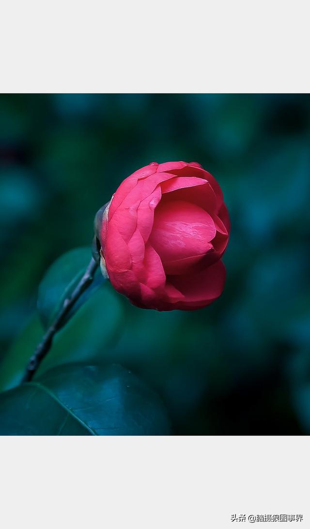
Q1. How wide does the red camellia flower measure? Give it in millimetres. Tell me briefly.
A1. The red camellia flower: about 48 mm.

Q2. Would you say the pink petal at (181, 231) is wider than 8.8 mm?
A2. yes

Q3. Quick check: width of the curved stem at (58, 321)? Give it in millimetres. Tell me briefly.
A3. Roughly 3 mm.

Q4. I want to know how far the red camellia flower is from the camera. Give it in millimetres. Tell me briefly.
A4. It's 225 mm away.

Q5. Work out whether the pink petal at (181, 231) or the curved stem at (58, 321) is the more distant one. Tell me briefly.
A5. I think the curved stem.

